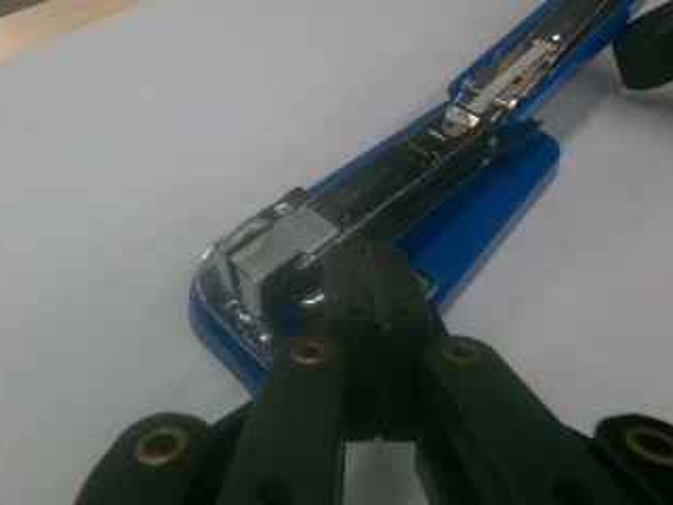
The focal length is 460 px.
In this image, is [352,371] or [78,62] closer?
[352,371]

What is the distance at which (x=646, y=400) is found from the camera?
119 millimetres

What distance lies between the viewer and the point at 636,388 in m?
0.12

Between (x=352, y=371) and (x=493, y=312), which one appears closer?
(x=352, y=371)

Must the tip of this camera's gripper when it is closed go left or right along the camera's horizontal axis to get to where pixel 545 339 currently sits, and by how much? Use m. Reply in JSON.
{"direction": "right", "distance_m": 0.054}

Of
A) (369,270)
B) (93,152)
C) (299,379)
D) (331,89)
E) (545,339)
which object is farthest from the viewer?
(331,89)

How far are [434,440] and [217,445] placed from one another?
0.03 metres

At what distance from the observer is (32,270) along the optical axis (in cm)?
14.0

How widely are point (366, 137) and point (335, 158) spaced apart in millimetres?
18

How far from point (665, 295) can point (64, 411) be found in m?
0.17

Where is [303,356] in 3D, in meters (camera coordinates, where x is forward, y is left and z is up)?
(0.070, 0.005, -0.016)

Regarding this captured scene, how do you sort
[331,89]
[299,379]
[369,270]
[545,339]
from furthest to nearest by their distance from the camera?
[331,89] > [545,339] > [369,270] > [299,379]

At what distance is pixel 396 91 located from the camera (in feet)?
0.66

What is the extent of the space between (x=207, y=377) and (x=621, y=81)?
0.21 metres

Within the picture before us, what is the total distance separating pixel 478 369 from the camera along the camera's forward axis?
0.07 meters

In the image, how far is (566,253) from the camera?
0.483 ft

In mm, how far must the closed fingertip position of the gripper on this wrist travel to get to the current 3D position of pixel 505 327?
48

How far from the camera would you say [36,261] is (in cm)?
14.2

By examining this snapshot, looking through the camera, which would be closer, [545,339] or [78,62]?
[545,339]

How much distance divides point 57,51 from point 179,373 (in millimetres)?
192

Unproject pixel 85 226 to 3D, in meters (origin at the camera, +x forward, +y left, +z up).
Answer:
(0.151, 0.086, 0.009)

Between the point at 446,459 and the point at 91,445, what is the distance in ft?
0.29

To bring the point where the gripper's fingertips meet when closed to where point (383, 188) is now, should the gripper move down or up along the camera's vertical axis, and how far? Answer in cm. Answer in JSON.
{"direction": "up", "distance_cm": 2.5}

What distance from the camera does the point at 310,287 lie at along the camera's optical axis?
0.09m

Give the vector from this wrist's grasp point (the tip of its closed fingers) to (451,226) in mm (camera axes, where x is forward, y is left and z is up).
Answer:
(24, -30, 15)

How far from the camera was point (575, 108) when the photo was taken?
194mm

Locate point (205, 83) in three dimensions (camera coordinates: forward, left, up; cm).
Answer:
(20.3, 6.0, 7.6)
